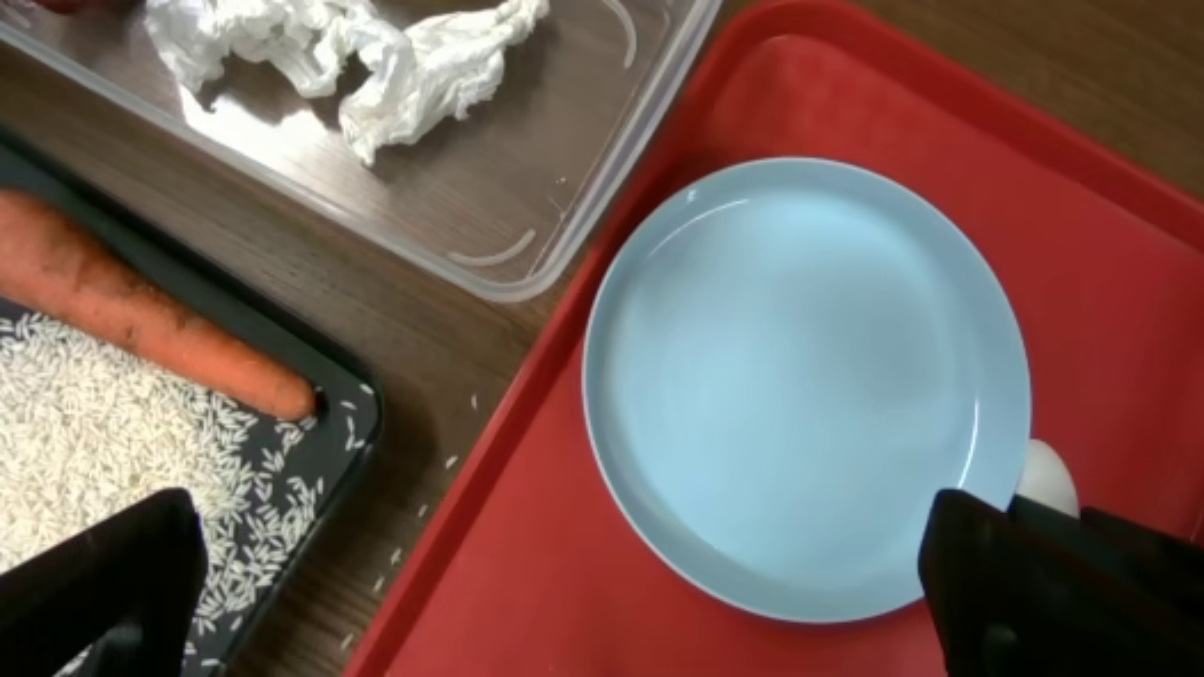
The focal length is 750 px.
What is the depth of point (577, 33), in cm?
34.5
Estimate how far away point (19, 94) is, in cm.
32.2
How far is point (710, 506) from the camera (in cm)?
30.3
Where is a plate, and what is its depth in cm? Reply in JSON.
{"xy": [809, 378], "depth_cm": 31.8}
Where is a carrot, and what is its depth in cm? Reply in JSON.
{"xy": [21, 245], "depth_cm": 27.5}
